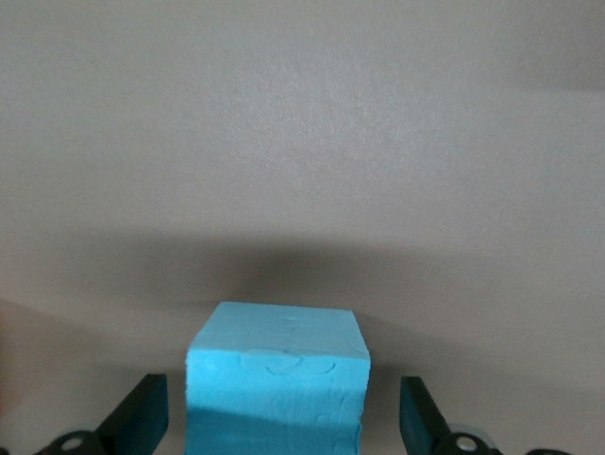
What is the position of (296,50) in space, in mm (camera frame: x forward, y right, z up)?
(176, -3, 78)

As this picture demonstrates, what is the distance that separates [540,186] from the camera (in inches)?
7.09

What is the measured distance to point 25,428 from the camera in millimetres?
191

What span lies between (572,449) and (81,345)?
0.796 feet

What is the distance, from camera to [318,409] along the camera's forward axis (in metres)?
0.130

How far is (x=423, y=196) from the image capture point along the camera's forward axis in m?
0.181

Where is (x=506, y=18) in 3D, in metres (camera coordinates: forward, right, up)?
(0.174, 0.090, 0.092)

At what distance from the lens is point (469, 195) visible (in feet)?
0.592

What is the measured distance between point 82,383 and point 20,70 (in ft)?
0.474

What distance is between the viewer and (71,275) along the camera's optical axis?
0.185 metres

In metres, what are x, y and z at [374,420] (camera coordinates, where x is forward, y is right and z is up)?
(0.190, 0.035, -0.093)

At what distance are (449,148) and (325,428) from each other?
128 mm

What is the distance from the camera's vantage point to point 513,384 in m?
0.188

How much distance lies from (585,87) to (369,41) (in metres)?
0.100

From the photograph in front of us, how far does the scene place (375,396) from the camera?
7.43 inches

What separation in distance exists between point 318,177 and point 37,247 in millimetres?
132

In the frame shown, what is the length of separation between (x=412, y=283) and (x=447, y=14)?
120mm

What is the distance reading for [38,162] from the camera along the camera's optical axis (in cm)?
18.1
